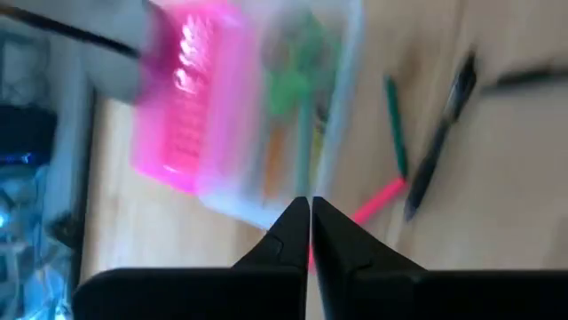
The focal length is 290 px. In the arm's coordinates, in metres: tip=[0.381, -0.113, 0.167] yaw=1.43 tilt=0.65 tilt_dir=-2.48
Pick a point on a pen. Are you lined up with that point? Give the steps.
Pen: pixel (466, 78)
Where the gripper would land, going straight down: (387, 198)
Gap right in the picture ~ 0.063 m
Gap up in the picture ~ 0.094 m
Picture right, in the arm's axes = (cos(yaw), sin(yaw)) = (cos(1.43), sin(1.43)) = (0.140, 0.990)
Picture up, in the arm's axes = (-sin(yaw), cos(yaw)) = (-0.990, 0.140)
Move = gap right * picture right + gap up * picture up = 0.063 * (0.140, 0.990) + 0.094 * (-0.990, 0.140) = (-0.084, 0.076) m
Goal = tip + move = (0.381, -0.113) + (-0.084, 0.076) = (0.297, -0.037) m
Distance to move = sqrt((-0.084)**2 + 0.076**2) = 0.113 m
Lined up (within 0.02 m)? 0.113 >= 0.02, so no
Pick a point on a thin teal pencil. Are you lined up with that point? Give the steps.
Thin teal pencil: pixel (391, 90)
Where the gripper would land, going straight down: (387, 198)
Gap right in the picture ~ 0.008 m
Gap up in the picture ~ 0.094 m
Picture right, in the arm's axes = (cos(yaw), sin(yaw)) = (cos(1.43), sin(1.43)) = (0.140, 0.990)
Picture up, in the arm's axes = (-sin(yaw), cos(yaw)) = (-0.990, 0.140)
Move = gap right * picture right + gap up * picture up = 0.008 * (0.140, 0.990) + 0.094 * (-0.990, 0.140) = (-0.092, 0.021) m
Goal = tip + move = (0.381, -0.113) + (-0.092, 0.021) = (0.289, -0.092) m
Distance to move = sqrt((-0.092)**2 + 0.021**2) = 0.094 m
Lined up (within 0.02 m)? 0.094 >= 0.02, so no
